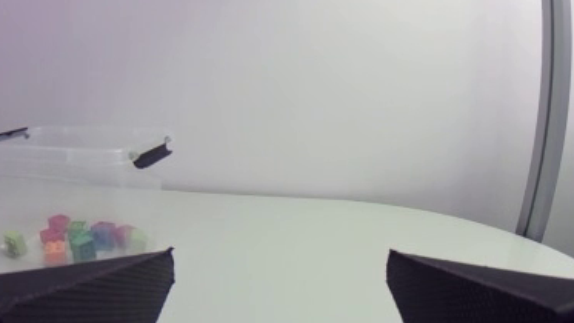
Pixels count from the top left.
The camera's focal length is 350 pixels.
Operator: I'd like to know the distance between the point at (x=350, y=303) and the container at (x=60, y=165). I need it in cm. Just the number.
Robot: 38.2
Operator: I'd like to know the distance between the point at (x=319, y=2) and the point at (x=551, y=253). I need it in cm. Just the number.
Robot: 71.8
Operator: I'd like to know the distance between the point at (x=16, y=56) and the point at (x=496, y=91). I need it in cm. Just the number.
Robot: 128.6
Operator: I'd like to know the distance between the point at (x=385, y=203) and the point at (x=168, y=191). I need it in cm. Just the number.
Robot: 52.0
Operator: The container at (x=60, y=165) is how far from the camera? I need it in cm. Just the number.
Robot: 34.3
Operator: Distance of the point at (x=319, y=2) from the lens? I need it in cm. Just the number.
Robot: 72.4
